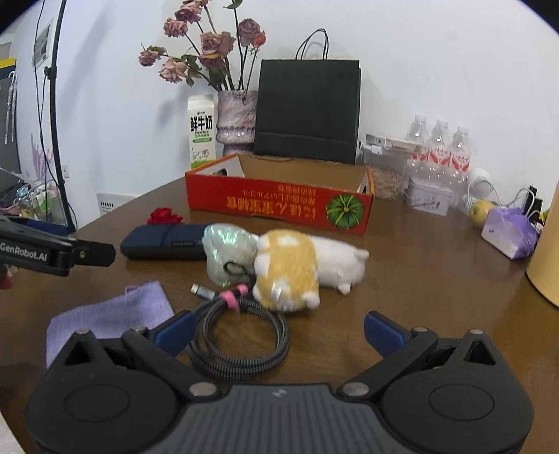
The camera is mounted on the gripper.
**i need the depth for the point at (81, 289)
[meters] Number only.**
0.252

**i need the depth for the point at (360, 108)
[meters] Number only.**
0.592

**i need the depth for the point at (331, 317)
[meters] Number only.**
0.245

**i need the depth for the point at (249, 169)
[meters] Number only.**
0.632

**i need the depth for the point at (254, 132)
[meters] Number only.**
0.621

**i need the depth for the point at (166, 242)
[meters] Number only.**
0.305

